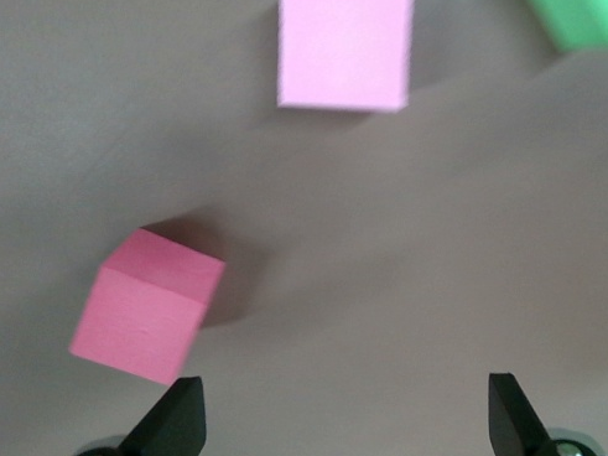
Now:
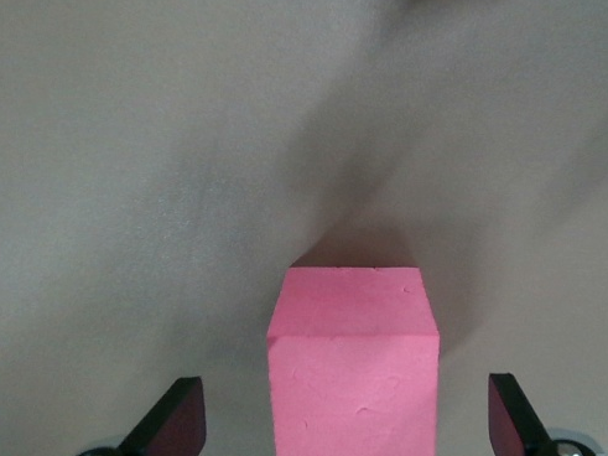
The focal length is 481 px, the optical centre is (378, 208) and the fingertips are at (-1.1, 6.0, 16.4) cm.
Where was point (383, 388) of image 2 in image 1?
[160, 323]
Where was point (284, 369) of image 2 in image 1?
[104, 289]
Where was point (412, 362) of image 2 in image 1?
[185, 314]
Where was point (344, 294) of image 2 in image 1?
[165, 259]
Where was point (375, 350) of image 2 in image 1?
[166, 299]
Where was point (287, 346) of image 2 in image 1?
[113, 276]
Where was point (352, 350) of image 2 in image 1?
[152, 294]
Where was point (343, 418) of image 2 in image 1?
[128, 332]
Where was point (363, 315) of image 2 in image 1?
[169, 276]
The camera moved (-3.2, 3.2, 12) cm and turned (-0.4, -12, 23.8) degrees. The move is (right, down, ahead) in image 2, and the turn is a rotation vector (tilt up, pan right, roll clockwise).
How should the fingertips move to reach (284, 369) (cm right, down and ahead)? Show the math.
Same point in image 1: (104, 289)
Lens distortion: small, but there's too little parallax to triangulate reliably
Depth by eye ≈ 15.4 cm
Right of the camera = (x - centre x) * depth / focal length = (284 - 378) * 15.4 / 481 = -3.0 cm
Down from the camera = (y - centre y) * depth / focal length = (369 - 208) * 15.4 / 481 = 5.2 cm
From the fingertips = (right, down, depth) - fingertips = (-3.0, 5.2, 15.4) - (-1.1, 6.0, 16.4) = (-1.9, -0.8, -1.0) cm
Between the fingers? yes
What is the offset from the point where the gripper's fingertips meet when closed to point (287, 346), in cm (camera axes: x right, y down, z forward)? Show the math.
Same point in image 1: (113, 276)
Lens distortion: small, but there's too little parallax to triangulate reliably
Depth by eye ≈ 15.2 cm
Right of the camera = (x - centre x) * depth / focal length = (287 - 378) * 15.2 / 481 = -2.9 cm
Down from the camera = (y - centre y) * depth / focal length = (346 - 208) * 15.2 / 481 = 4.4 cm
From the fingertips = (right, down, depth) - fingertips = (-2.9, 4.4, 15.2) - (-1.1, 6.0, 16.4) = (-1.8, -1.6, -1.2) cm
Between the fingers? maybe
